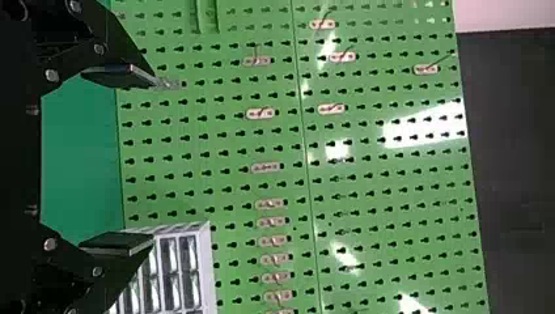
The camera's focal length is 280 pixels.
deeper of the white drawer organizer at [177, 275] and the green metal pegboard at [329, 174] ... The green metal pegboard
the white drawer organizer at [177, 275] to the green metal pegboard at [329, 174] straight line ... 45.7 cm
